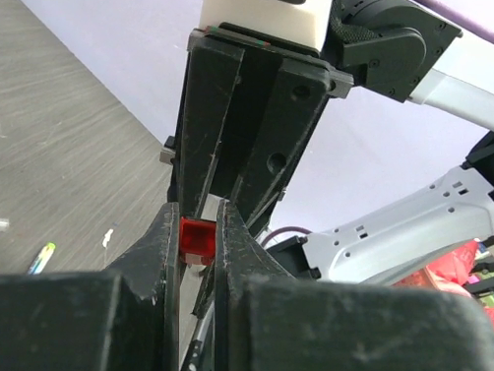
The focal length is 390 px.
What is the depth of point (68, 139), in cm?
52.2
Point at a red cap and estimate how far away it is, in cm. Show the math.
Pixel: (197, 239)
Endpoints: (197, 219), (197, 264)
Size in pixels = 264 - 219 = 45 px
True size: about 1.6 cm
Depth = focal length * true size / size in pixels = 390 * 1.6 / 45 = 13.9 cm
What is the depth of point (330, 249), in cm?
41.9
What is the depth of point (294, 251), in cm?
44.4
